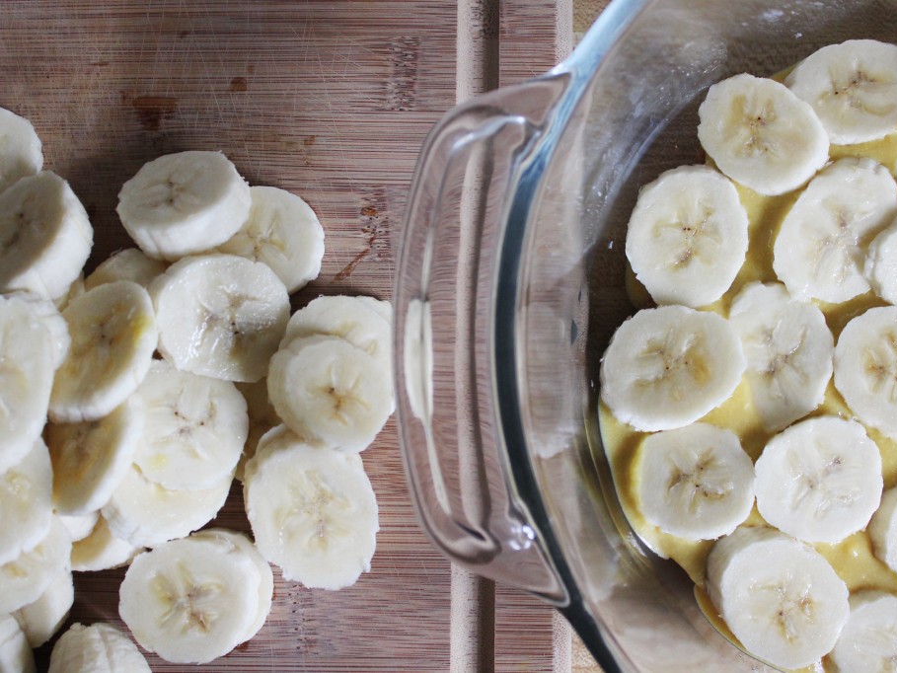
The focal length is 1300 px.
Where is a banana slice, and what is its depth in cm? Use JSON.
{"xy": [310, 510], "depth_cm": 27.0}
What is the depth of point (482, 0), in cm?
29.6
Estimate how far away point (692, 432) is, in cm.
27.1
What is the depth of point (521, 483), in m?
0.233
